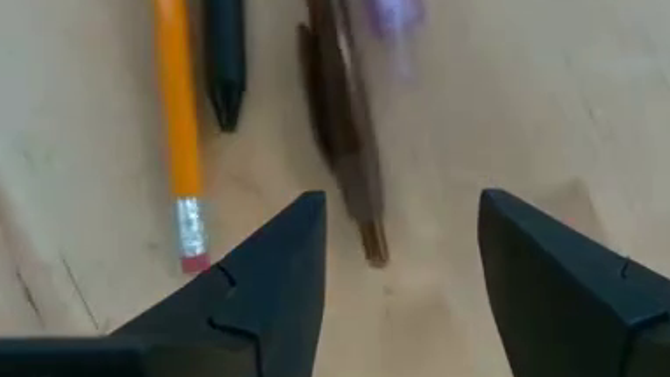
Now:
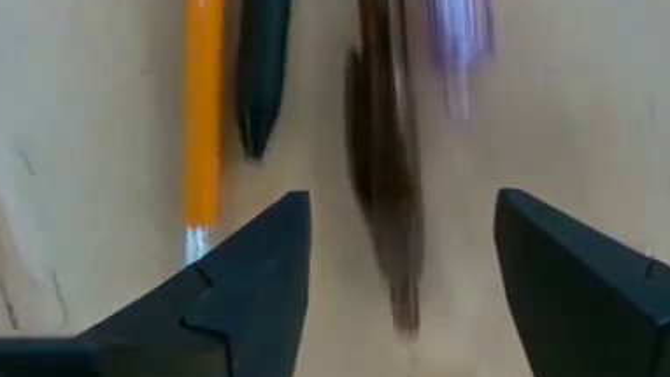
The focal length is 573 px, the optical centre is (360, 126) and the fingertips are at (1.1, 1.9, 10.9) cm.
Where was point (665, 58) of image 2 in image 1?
[571, 10]
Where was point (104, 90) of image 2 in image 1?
[88, 87]
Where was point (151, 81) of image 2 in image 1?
[130, 74]
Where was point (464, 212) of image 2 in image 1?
[415, 156]
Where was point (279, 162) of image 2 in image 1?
[250, 130]
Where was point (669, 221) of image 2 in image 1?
[591, 154]
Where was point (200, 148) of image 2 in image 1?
[180, 128]
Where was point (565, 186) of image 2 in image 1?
[499, 128]
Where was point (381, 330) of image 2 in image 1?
[356, 267]
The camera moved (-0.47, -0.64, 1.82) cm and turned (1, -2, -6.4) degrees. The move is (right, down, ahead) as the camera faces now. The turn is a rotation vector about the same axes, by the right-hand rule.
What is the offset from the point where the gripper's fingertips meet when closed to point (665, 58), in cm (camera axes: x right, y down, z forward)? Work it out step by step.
In image 1: (571, 10)
Lens distortion: small
With the camera's turn undone = (571, 10) rotated by (-1, 2, 6.4) degrees = (605, 44)
Disparity in x = 605 - 665 = -60 px
Pixels from centre = 605 - 360 = 245 px
Depth = (focal length * move right - pixels from centre * move ahead) / disparity = (573 * (-0.47) - 245 * 1.82) / (-60) = (-269.31 - 445.9) / (-60) = -715.21 / (-60) = 11.9 cm
Right of the camera = (x - centre x) * depth / focal length = (665 - 360) * 11.9 / 573 = 6.3 cm
Down from the camera = (y - centre y) * depth / focal length = (58 - 126) * 11.9 / 573 = -1.4 cm
Offset = (right, down, depth) - fingertips = (6.3, -1.4, 11.9) - (1.1, 1.9, 10.9) = (5.2, -3.3, 1.0) cm
Between the fingers? no
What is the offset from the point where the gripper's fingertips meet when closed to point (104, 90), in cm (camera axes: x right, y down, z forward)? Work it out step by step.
In image 1: (88, 87)
Lens distortion: small
With the camera's turn undone = (88, 87) rotated by (-1, 2, 6.4) degrees = (118, 69)
Disparity in y = 69 - 90 = -21 px
Pixels from centre = 69 - 126 = -57 px
Depth = (focal length * move down - pixels from centre * move ahead) / disparity = (573 * (-0.64) - (-57) * 1.82) / (-21) = (-366.72 - (-103.74)) / (-21) = -262.98 / (-21) = 12.5 cm
Right of the camera = (x - centre x) * depth / focal length = (104 - 360) * 12.5 / 573 = -5.6 cm
Down from the camera = (y - centre y) * depth / focal length = (90 - 126) * 12.5 / 573 = -0.8 cm
Offset = (right, down, depth) - fingertips = (-5.6, -0.8, 12.5) - (1.1, 1.9, 10.9) = (-6.7, -2.7, 1.6) cm
Between the fingers? no
